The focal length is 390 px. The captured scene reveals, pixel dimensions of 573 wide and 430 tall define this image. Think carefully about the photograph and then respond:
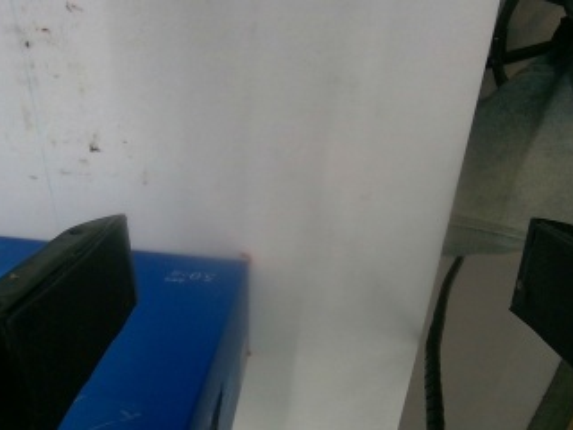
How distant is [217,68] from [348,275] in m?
0.174

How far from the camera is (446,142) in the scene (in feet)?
0.831

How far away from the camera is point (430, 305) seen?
30.8 cm

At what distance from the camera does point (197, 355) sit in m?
0.210

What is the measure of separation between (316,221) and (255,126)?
3.15 inches

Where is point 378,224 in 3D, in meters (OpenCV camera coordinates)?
(0.066, 0.007, 0.279)

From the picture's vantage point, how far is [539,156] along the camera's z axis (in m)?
0.364

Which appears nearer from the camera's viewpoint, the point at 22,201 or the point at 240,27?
the point at 240,27

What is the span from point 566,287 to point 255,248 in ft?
0.764

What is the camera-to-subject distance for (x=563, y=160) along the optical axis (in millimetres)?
359

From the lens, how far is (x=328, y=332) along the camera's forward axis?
0.320m

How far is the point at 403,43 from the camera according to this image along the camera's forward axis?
234mm

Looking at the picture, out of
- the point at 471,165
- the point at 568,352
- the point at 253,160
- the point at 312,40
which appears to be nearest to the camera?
the point at 568,352

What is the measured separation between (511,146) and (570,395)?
1.099 metres

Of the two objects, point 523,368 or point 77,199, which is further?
point 523,368

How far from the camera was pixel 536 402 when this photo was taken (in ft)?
3.696

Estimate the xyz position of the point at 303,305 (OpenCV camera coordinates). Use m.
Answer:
(0.013, 0.073, 0.313)

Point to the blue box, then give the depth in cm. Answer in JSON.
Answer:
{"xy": [165, 341], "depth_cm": 21.7}
